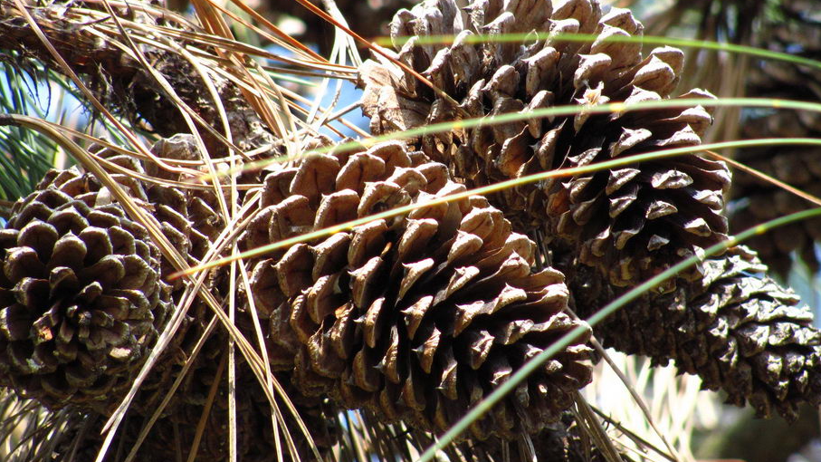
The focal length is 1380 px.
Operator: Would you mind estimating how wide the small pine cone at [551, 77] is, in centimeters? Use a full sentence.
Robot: From the image, the width of the small pine cone at [551, 77] is estimated at 5.2 centimeters.
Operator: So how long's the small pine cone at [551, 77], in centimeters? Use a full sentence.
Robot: The true length of the small pine cone at [551, 77], not its pixel size, is 9.0 centimeters.
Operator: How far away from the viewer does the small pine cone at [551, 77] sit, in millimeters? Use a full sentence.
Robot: The distance between the lens and the small pine cone at [551, 77] is 315 millimeters.
